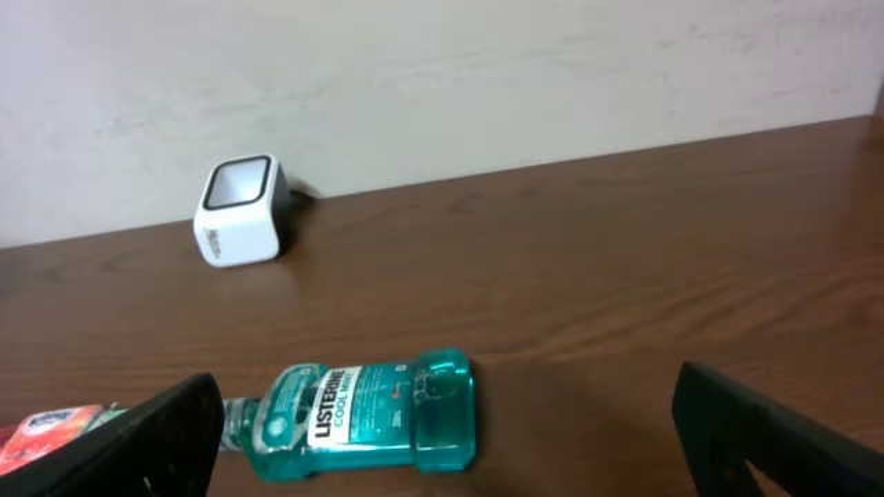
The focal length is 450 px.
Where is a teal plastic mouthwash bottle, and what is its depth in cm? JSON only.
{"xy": [376, 414], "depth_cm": 25.1}
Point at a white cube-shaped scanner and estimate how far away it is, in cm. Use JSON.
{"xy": [241, 220], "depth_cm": 46.7}
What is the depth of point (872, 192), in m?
0.420
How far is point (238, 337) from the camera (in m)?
0.392
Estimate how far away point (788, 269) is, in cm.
35.0
